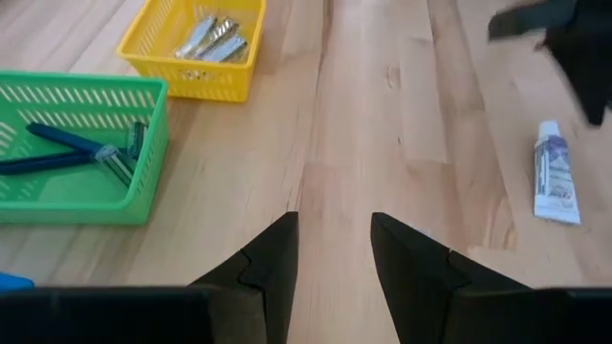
As seen in the photo, from the gripper the yellow bin @ column 203, row 80 is off to the left.
In this shot, the vertical image direction of the small silvery tube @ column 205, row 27 with respect to the yellow bin @ column 203, row 80 is up.
In image coordinates, the small silvery tube lies on the following side of the gripper: left.
